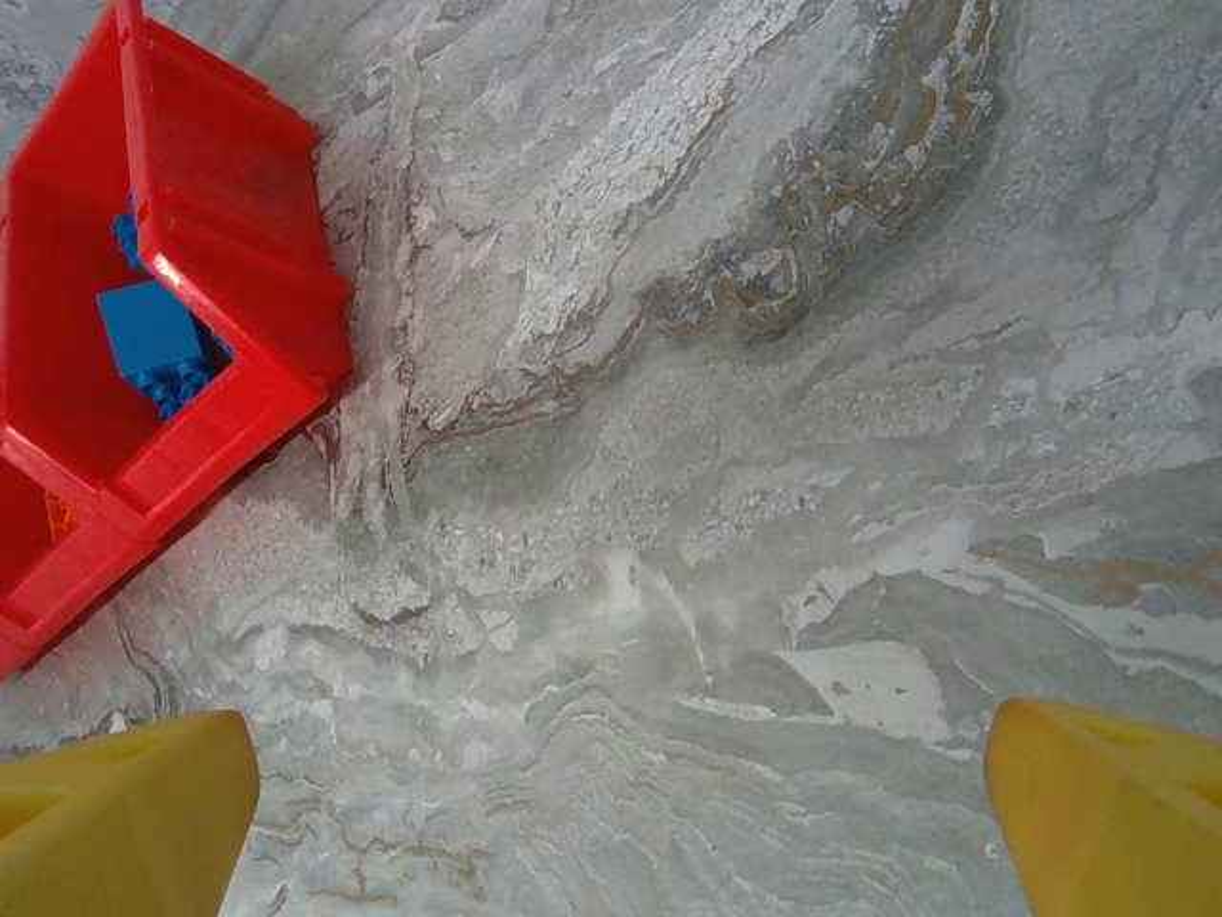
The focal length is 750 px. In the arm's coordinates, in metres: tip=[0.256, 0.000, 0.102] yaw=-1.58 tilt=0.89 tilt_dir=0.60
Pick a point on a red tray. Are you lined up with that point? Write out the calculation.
Red tray: pixel (155, 123)
Going straight down, the gripper lands at: (853, 698)
Gap right in the picture ≈ -0.193 m
Gap up in the picture ≈ 0.188 m
Picture right, in the arm's axes = (cos(yaw), sin(yaw)) = (cos(-1.58), sin(-1.58)) = (-0.009, -1.000)
Picture up, in the arm's axes = (-sin(yaw), cos(yaw)) = (1.000, -0.009)
Move = gap right · picture right + gap up · picture up = -0.193 · (-0.009, -1.000) + 0.188 · (1.000, -0.009) = (0.190, 0.191) m
Target = tip + move = (0.256, 0.000) + (0.190, 0.191) = (0.446, 0.191) m
Distance to move = √(0.190² + 0.191²) = 0.269 m
Lined up (within 0.02 m)? 0.269 ≥ 0.02, so no
